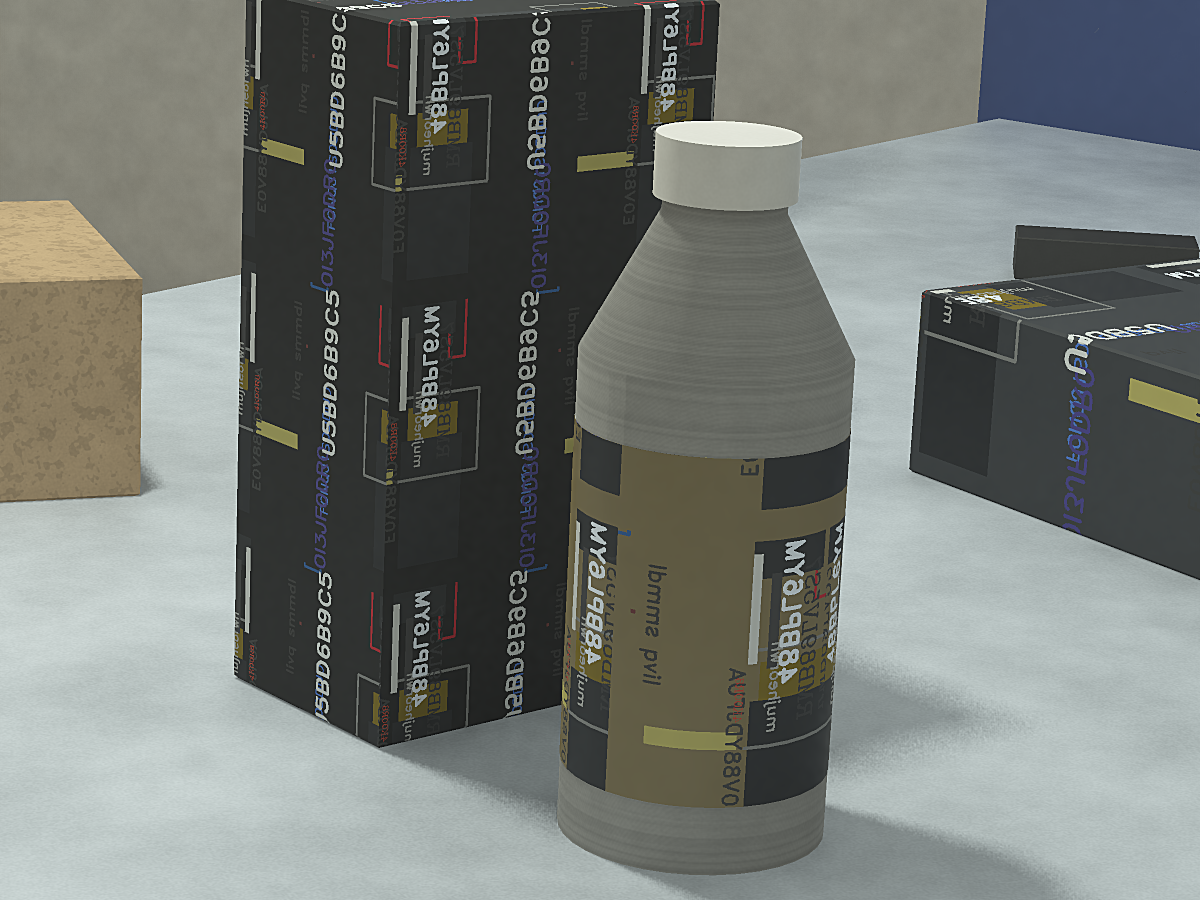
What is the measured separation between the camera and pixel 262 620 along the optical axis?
794 mm

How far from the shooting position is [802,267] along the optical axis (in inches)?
27.13

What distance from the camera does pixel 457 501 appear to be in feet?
2.503

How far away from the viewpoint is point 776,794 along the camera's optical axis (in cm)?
70.3

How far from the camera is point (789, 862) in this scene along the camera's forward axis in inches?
27.96

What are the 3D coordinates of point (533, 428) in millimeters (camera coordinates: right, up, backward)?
(-15, 5, -772)

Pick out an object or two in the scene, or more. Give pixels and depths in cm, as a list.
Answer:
- block (1092, 250): 128.3 cm

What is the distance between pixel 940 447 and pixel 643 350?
1.097 feet

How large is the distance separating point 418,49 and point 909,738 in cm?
19.9

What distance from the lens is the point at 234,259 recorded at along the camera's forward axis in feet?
16.152

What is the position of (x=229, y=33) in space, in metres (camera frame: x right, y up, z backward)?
(-0.531, 0.597, -4.840)

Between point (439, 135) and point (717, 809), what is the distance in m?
0.159

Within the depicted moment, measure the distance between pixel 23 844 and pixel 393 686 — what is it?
10.0 cm

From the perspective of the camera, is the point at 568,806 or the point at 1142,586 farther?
the point at 1142,586

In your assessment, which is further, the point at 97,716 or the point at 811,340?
the point at 97,716

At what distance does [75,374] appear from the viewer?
0.936 m

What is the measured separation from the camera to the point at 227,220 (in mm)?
4911

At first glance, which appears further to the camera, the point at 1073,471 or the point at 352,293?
the point at 1073,471
